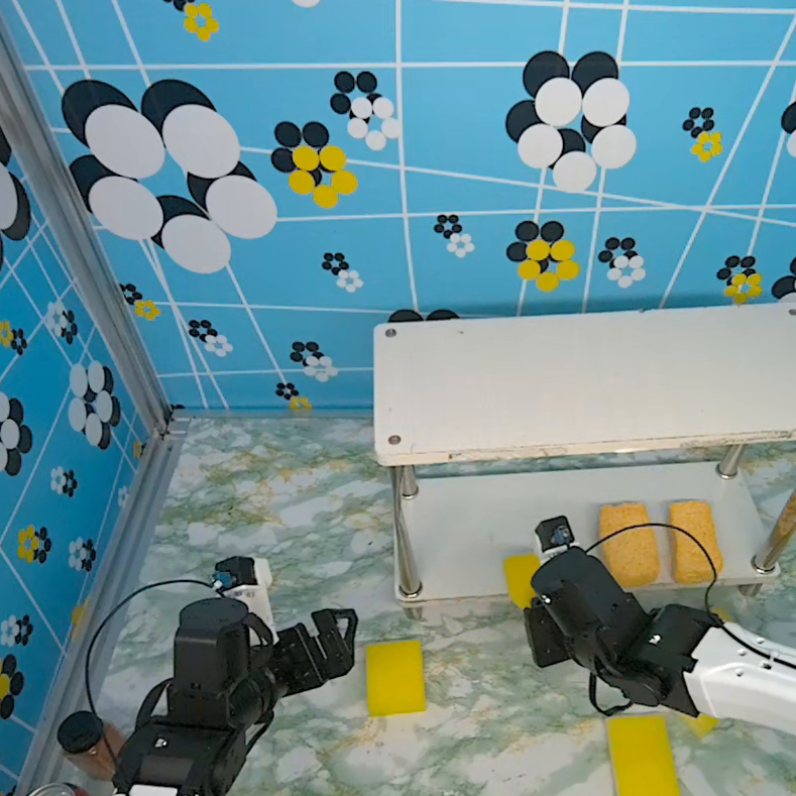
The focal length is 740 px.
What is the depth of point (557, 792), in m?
0.853
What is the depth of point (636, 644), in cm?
63.8
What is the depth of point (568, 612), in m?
0.660
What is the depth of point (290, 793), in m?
0.854
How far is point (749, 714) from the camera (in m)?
0.564
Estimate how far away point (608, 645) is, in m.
0.643
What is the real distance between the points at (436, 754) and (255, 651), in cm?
28.7
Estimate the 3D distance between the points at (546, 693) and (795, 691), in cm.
44.2
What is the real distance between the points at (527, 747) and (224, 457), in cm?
65.0
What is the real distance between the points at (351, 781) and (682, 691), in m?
0.448
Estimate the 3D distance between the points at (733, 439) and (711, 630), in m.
0.223
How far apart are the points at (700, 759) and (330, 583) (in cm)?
52.6
